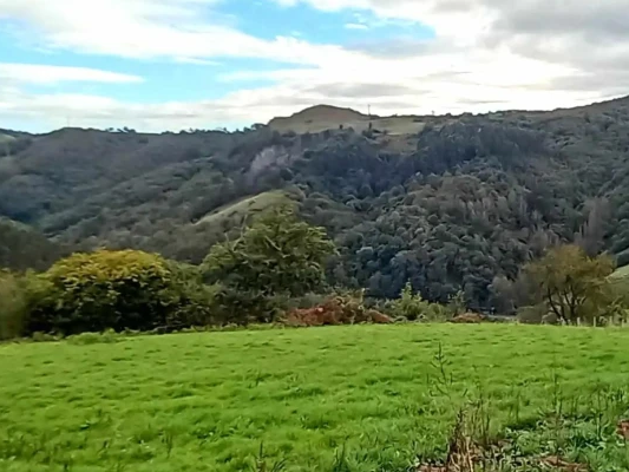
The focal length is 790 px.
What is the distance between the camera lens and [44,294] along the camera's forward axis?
20.8 meters

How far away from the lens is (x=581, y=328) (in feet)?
57.2

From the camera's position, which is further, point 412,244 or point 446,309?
point 412,244

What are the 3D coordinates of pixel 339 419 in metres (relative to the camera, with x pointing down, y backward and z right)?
(1.90, -8.14, 0.26)

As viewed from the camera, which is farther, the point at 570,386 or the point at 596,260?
the point at 596,260

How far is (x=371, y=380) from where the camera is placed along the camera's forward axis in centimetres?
1043

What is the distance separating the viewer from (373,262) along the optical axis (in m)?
62.2

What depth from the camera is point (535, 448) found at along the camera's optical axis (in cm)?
643

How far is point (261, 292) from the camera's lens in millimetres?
24301

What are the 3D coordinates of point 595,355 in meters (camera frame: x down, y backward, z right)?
(1.88, -12.25, 4.41)

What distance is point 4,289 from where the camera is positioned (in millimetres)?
21225

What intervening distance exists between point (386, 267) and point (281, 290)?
36592 mm

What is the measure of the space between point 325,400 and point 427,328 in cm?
879

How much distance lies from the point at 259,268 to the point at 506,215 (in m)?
53.5

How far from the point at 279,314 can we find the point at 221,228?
44.4m

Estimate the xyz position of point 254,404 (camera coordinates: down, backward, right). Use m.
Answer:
(1.95, -9.13, -0.70)

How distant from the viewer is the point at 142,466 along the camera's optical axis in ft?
22.0

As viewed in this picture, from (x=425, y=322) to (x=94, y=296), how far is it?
8671mm

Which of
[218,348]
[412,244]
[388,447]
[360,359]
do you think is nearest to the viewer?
[388,447]

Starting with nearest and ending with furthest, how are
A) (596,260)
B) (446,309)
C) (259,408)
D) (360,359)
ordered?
(259,408), (360,359), (446,309), (596,260)

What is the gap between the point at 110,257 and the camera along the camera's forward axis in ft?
71.2

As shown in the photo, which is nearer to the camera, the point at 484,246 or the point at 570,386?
the point at 570,386

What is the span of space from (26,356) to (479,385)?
336 inches
